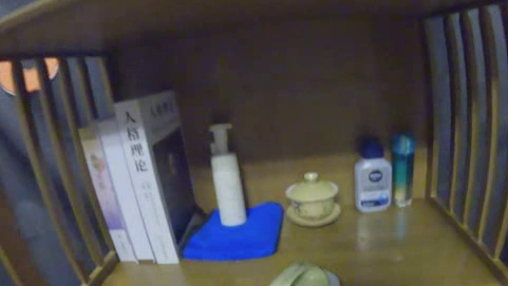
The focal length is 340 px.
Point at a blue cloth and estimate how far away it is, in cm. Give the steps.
Position in the image: (248, 242)
Edges: (188, 243), (280, 227)
Span in the image = √((280 - 188)² + (243 - 227)²) = 93 px
True span ≈ 14.6 cm
Distance from the camera = focal length · true span / span in the image = 340 · 14.6 / 93 = 53.4 cm
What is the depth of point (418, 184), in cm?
57.5
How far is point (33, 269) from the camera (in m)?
0.31
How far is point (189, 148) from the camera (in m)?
0.59
